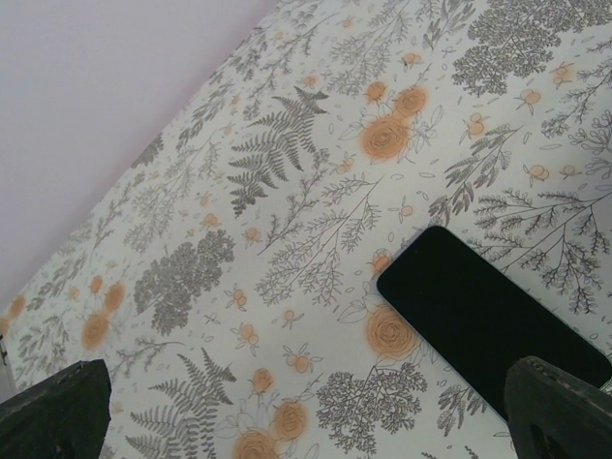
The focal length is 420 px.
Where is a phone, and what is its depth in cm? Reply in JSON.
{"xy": [485, 324], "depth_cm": 28.2}
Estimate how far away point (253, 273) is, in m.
0.39
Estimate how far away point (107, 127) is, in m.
0.50
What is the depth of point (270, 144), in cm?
44.1
